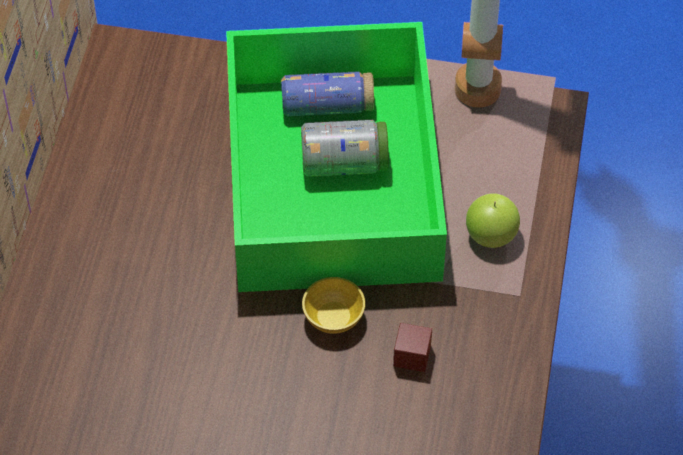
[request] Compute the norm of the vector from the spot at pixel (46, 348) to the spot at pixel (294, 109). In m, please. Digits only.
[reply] 0.5
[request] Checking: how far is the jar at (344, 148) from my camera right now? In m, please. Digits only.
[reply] 2.9
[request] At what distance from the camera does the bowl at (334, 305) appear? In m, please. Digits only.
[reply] 2.8
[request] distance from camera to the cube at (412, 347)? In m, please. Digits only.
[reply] 2.7
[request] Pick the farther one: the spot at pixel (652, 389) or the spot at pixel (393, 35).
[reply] spot at pixel (652, 389)
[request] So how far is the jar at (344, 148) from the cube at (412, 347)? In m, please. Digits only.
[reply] 0.3
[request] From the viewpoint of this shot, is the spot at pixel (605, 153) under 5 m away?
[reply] Yes
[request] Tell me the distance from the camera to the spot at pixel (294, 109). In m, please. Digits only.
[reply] 3.0
